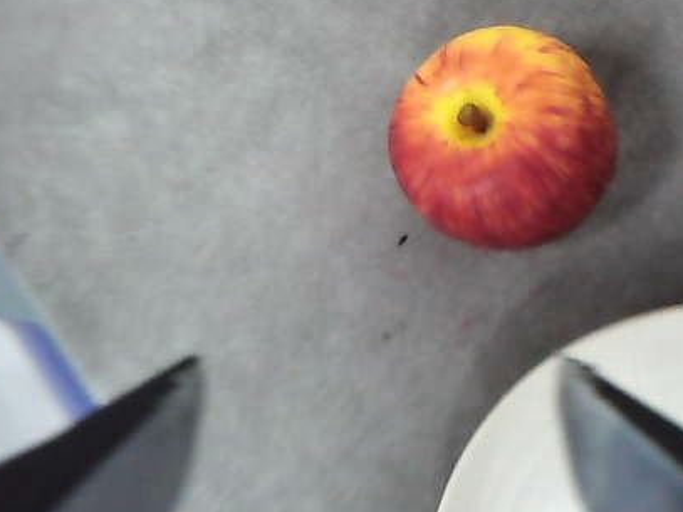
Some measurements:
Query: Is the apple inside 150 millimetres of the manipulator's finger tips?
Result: Yes
